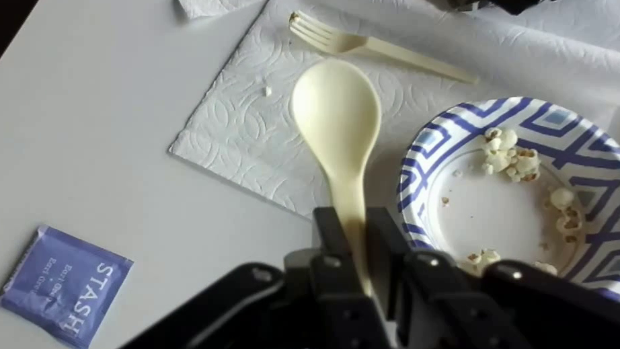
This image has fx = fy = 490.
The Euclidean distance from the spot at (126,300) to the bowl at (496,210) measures 25.8 cm.
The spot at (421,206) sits 33.1 cm from the camera.
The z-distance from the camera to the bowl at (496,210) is 34.8 cm.
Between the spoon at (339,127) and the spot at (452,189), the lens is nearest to the spoon at (339,127).
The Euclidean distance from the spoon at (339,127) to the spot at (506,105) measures 19.9 cm.
